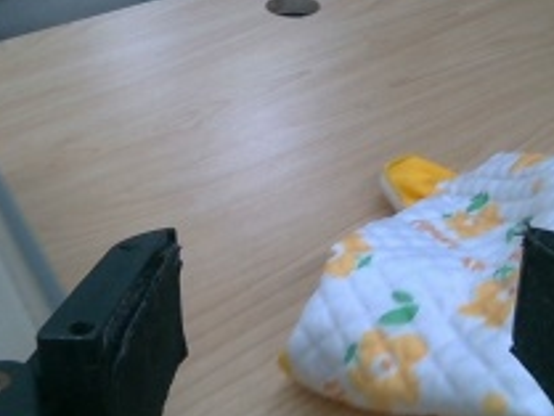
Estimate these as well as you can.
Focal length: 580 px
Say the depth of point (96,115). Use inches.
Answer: 15.7 inches
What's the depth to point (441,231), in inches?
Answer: 9.7 inches
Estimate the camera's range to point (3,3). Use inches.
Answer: 74.0 inches
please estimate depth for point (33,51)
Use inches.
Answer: 18.3 inches
